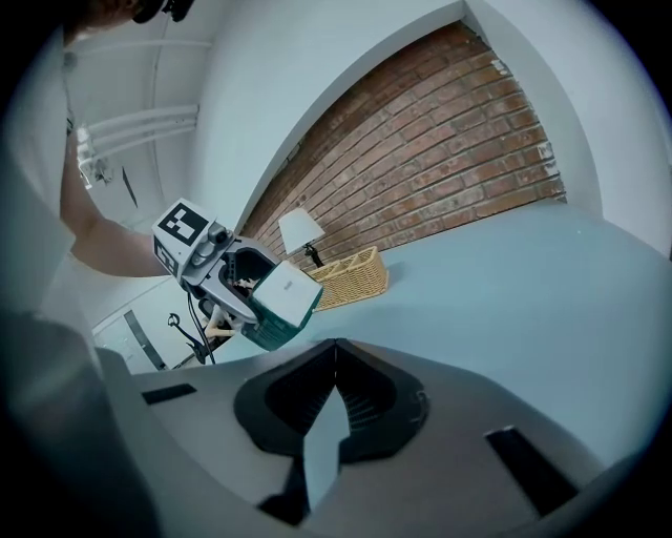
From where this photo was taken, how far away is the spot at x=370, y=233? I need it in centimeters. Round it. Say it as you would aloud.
Seventy-two centimetres.

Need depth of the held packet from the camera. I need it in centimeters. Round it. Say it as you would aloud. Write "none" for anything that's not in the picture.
Nineteen centimetres.

